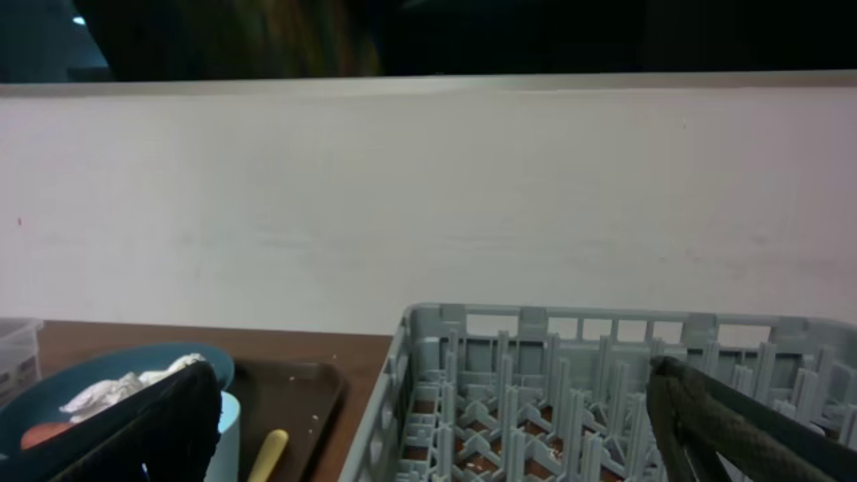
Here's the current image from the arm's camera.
How far forward, along the gripper's axis, is the light blue cup near [228, 454] from the tips of the jaws, in cm? 15.8 cm
The light blue cup near [228, 454] sits on which side of the fingers, left or right? left
